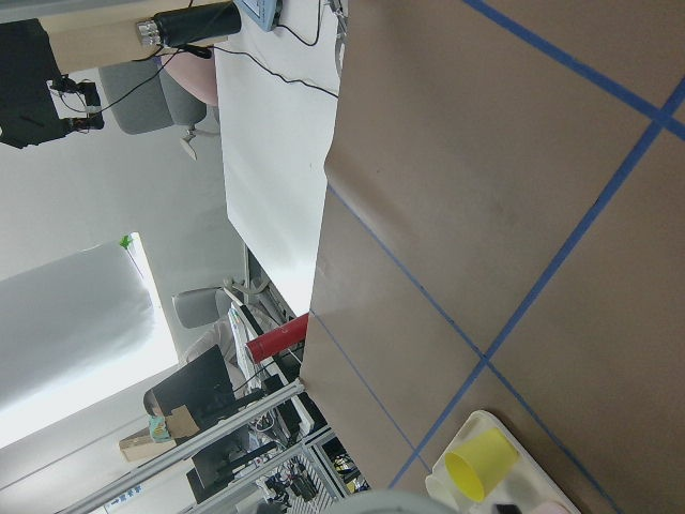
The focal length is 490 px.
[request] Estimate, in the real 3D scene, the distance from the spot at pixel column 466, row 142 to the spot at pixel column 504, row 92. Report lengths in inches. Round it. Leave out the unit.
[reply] 3
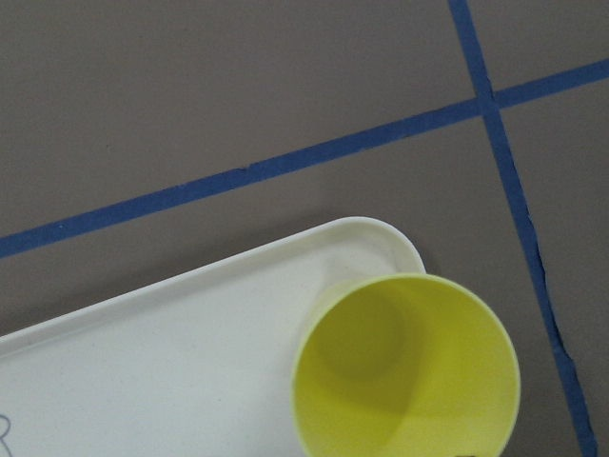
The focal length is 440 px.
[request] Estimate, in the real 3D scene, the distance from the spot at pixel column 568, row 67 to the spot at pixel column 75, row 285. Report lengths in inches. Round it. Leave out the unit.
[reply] 11
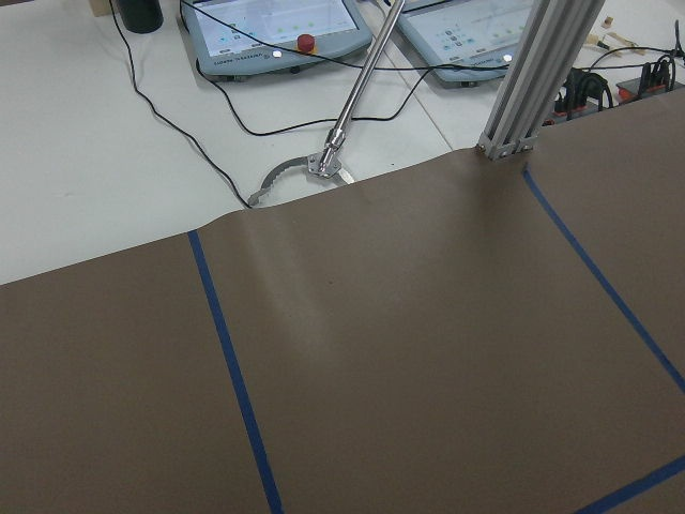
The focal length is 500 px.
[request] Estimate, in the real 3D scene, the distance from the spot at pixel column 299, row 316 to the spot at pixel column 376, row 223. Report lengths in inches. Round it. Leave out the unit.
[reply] 6
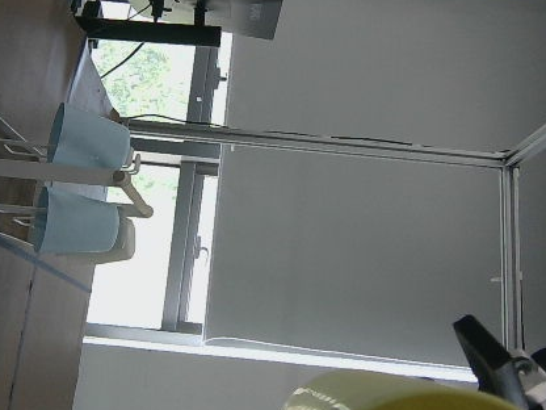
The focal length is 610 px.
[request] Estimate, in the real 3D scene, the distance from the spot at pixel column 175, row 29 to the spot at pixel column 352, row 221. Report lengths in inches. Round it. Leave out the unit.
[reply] 61
